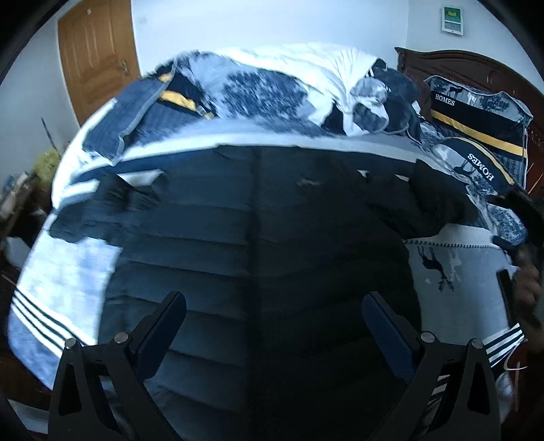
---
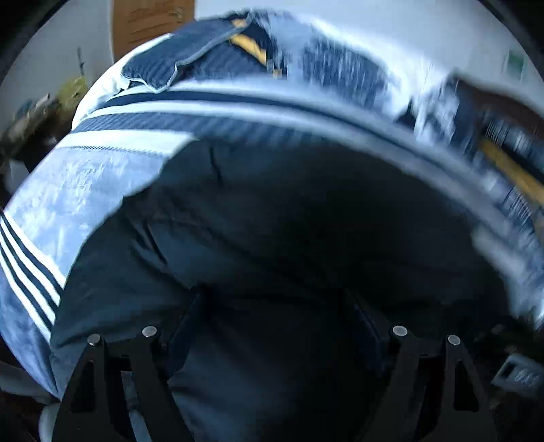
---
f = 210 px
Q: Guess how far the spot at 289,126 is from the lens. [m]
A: 0.381
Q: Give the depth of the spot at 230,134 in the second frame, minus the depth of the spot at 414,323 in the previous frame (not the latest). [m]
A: 0.100
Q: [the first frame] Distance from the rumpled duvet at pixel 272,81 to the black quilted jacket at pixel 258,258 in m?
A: 0.665
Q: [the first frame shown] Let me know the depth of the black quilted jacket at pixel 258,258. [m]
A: 0.300
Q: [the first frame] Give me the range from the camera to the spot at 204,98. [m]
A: 0.704
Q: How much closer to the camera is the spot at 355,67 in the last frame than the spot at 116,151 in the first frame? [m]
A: 0.087
